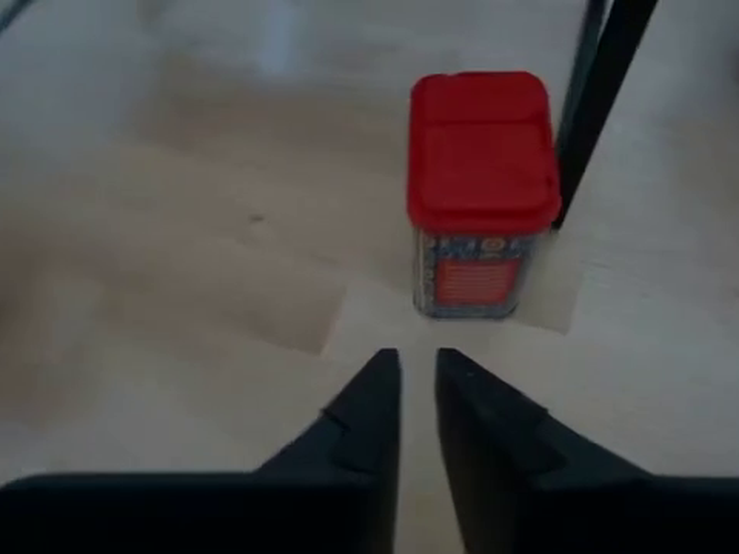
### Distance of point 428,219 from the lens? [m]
Around 0.156 m.

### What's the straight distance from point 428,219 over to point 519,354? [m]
It comes to 0.090 m.

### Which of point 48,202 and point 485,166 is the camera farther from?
Point 48,202 sits farther back.

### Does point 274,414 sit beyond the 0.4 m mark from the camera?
Nope

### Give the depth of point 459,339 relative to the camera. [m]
Point 459,339 sits about 0.219 m away.

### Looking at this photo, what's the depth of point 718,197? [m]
About 0.237 m from the camera.

